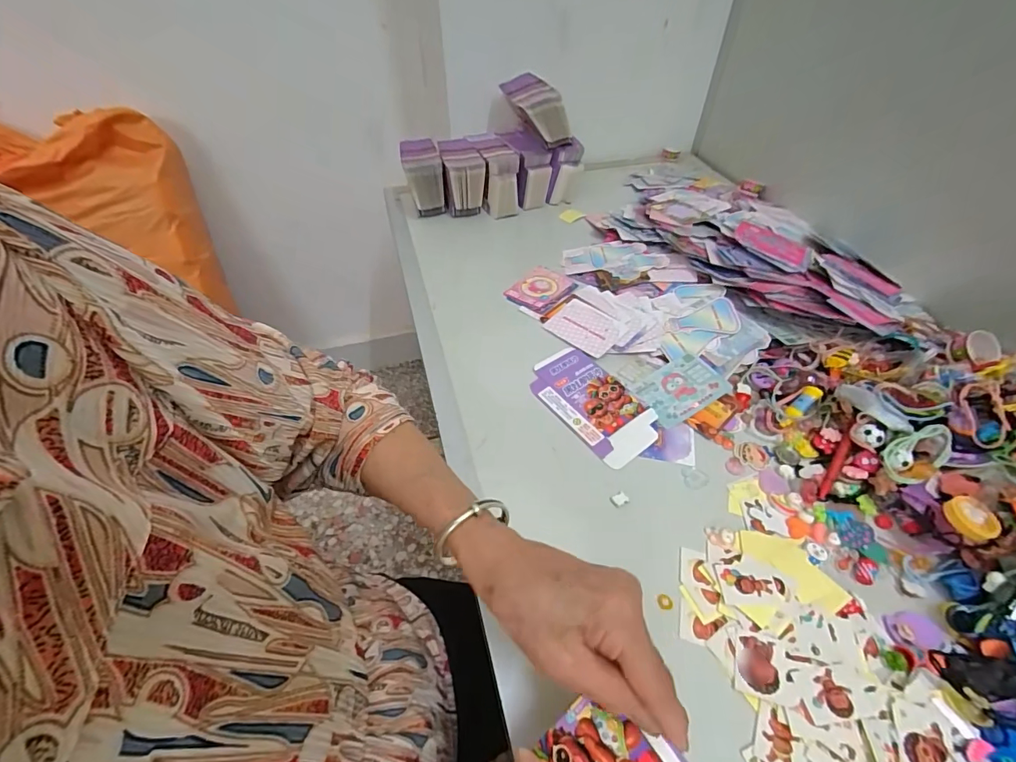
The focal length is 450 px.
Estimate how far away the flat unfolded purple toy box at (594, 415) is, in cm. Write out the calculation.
Opposite edges: (548, 357), (644, 451)
Real size ≈ 14.2 cm
Apparent size = √((644 − 548)² + (451 − 357)²) = 134 px
Depth = focal length × real size / apparent size = 450 × 14.2 / 134 = 47.7 cm
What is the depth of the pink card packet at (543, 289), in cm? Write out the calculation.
Opposite edges: (521, 309), (562, 273)
Real size ≈ 7.5 cm
Apparent size = √((562 − 521)² + (309 − 273)²) = 55 px
Depth = focal length × real size / apparent size = 450 × 7.5 / 55 = 61.4 cm
